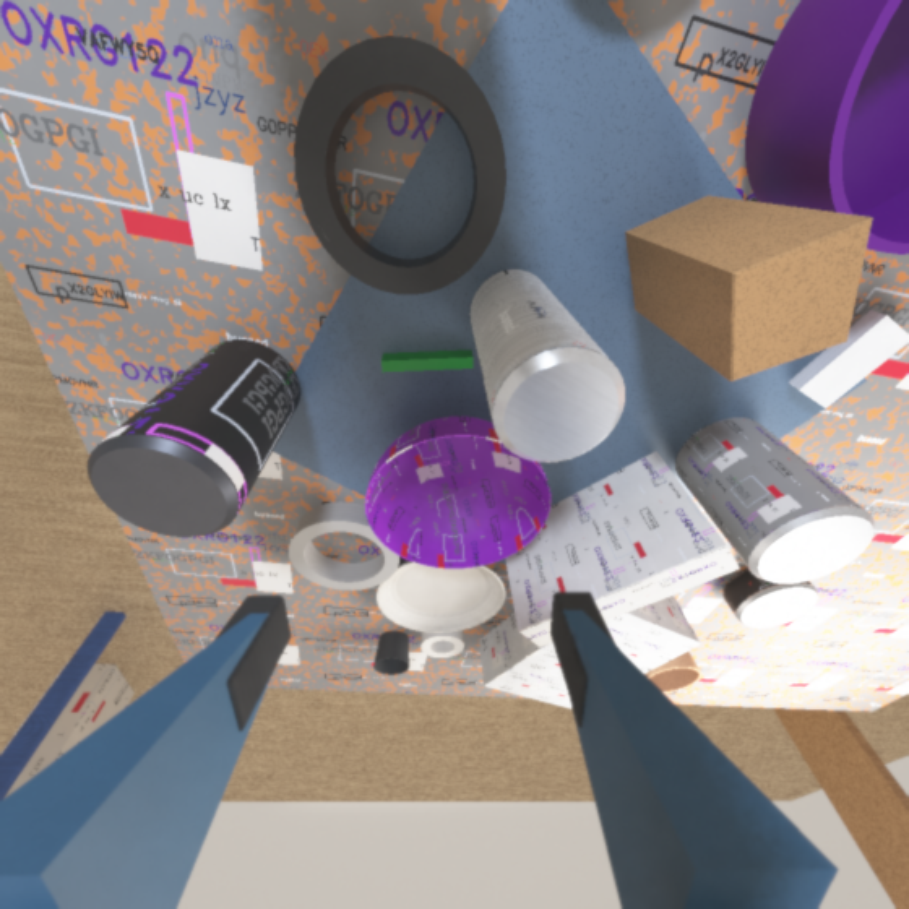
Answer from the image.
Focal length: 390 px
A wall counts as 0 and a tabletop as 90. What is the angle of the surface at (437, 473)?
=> around 90 deg
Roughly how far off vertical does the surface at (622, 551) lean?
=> around 0 deg
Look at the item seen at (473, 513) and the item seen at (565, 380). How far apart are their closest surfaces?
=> around 34 millimetres
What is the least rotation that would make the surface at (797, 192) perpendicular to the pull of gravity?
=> around 89 deg
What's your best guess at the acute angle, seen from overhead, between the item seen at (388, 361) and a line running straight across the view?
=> around 2 deg
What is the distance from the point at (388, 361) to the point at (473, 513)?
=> around 155 millimetres
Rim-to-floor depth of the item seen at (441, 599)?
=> around 13 millimetres
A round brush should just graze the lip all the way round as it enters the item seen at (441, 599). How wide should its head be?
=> around 137 millimetres
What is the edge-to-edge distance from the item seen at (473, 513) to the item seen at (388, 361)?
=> around 33 millimetres
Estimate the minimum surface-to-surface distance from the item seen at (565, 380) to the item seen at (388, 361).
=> around 10 millimetres
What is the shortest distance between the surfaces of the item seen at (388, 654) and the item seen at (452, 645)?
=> around 16 millimetres
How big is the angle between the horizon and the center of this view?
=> around 53 deg
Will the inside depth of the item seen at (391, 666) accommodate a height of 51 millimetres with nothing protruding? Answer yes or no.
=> no
